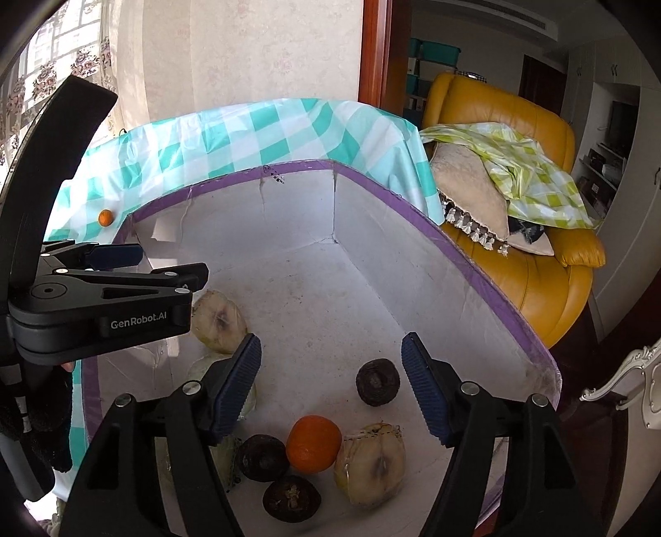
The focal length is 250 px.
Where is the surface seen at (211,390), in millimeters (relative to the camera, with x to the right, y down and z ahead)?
(-38, 37, 68)

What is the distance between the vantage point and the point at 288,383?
0.21 metres

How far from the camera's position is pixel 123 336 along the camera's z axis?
75 millimetres

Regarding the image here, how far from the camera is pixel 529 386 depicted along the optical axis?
113 millimetres

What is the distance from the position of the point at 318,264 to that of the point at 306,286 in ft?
0.12

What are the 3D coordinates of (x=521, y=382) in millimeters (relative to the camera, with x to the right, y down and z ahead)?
(124, 71, 121)

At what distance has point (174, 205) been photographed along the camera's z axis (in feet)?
0.73

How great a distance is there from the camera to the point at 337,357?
0.23 meters

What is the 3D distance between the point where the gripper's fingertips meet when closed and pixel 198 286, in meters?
0.10

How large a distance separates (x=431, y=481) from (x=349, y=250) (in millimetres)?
269

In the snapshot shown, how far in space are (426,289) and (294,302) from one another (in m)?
0.14

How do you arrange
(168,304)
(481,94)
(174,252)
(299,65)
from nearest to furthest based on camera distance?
(168,304) → (174,252) → (299,65) → (481,94)

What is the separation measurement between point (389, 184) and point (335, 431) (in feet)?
0.82

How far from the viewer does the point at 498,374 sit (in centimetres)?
14.2

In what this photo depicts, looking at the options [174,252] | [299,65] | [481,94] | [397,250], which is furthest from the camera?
[481,94]

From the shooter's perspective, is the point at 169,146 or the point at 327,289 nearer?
the point at 327,289

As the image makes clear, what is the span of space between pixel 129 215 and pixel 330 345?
0.787ft

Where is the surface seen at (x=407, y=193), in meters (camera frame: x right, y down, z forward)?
(0.080, -0.085, 0.251)

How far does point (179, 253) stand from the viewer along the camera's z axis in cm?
25.7

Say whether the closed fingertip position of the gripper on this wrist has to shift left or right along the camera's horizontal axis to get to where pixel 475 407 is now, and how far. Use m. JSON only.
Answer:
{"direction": "right", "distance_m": 0.042}

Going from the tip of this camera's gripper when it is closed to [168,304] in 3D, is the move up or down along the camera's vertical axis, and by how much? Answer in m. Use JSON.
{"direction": "up", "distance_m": 0.024}

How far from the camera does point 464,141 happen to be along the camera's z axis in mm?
692

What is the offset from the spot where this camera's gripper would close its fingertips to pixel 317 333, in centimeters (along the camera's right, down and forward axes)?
(-1.6, 2.3, 11.8)

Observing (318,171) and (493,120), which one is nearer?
(318,171)

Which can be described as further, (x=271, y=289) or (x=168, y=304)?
(x=271, y=289)

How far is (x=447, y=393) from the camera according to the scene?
7.0cm

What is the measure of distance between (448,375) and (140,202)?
60.3cm
